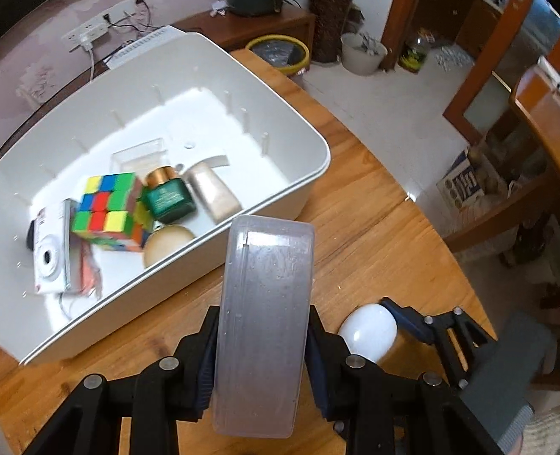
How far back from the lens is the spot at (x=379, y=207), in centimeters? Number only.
24.3
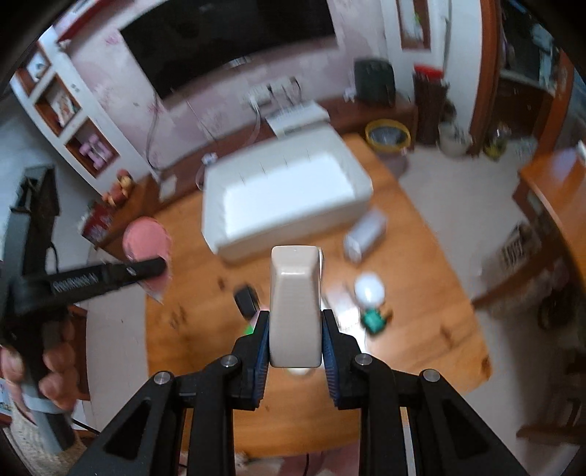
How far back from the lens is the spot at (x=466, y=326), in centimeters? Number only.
28.3
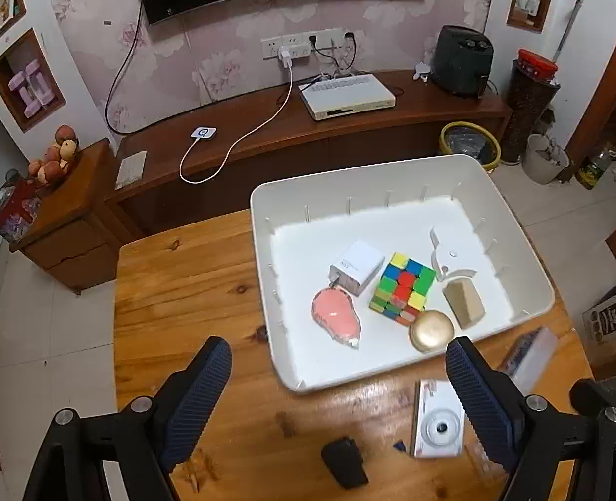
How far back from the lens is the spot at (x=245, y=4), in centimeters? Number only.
81.5
